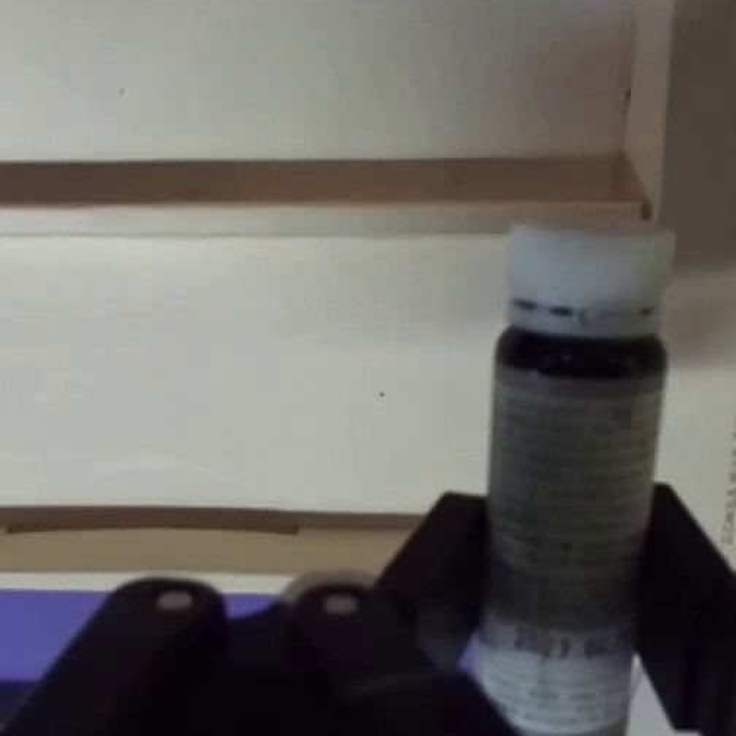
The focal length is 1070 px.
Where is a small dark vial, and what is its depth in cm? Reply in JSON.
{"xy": [577, 485], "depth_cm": 15.2}
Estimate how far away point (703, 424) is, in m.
0.256
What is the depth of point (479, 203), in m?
0.261
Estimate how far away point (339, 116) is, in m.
0.259
